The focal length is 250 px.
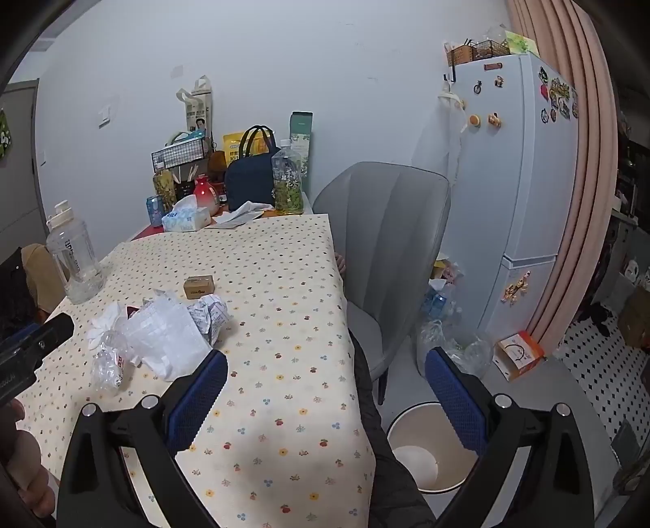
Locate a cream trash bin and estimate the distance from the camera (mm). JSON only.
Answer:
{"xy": [430, 451], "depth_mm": 564}

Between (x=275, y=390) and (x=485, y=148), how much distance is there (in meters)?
1.118

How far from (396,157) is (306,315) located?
1033 mm

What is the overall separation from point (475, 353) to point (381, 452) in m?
0.788

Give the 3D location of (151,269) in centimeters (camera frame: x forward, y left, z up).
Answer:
(47.1, 39.7, 2.0)

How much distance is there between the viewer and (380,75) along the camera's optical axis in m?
0.842

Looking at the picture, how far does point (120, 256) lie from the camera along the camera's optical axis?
553 millimetres

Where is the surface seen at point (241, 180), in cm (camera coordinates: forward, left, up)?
(73.6, 27.1, 31.9)

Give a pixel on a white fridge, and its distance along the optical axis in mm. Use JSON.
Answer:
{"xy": [515, 183], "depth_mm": 680}

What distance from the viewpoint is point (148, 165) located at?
2.980 feet

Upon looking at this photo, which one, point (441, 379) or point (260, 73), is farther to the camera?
point (260, 73)

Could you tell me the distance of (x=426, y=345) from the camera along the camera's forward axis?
39.64 inches

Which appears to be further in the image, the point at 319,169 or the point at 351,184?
the point at 319,169

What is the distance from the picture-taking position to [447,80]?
2.657 feet

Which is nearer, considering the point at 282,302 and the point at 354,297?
the point at 282,302

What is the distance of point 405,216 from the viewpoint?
0.627 m

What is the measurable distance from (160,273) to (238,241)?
20.7 cm

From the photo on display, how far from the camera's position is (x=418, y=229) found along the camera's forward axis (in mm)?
567

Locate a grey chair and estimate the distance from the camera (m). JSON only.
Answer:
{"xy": [385, 244], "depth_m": 0.701}

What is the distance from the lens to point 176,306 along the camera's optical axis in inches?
9.56
